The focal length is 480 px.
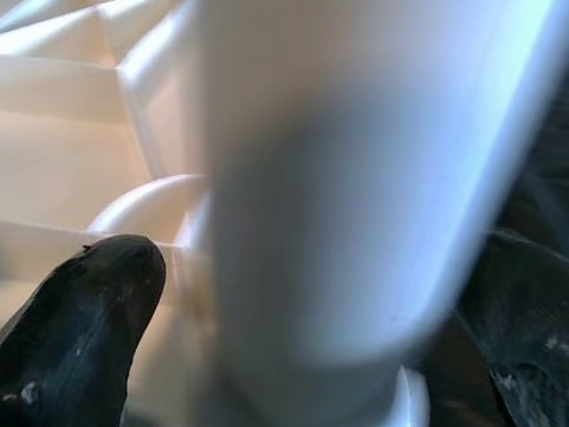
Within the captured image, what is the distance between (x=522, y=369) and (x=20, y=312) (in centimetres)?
7.6

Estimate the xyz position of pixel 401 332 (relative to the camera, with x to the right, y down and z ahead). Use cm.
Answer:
(1.8, 1.9, 7.7)

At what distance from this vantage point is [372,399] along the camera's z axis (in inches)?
3.27

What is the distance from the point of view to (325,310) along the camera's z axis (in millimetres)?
68

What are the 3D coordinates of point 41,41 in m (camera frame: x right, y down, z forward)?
(-0.123, -0.087, 0.236)

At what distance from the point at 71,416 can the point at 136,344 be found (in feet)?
0.072

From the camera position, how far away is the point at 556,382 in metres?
0.069

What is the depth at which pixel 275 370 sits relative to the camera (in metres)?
0.077

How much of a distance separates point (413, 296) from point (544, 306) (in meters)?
0.019

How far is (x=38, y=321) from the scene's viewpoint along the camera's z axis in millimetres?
64

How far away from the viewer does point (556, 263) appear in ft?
0.243

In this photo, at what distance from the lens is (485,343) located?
0.267 feet

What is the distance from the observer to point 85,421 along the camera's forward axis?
6.6 centimetres

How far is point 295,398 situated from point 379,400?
0.63 inches

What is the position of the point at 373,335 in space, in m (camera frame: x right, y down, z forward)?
(0.013, 0.019, 0.073)

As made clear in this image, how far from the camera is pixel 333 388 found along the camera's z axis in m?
0.077

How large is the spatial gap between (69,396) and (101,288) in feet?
0.054

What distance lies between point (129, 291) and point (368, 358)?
4.0 cm
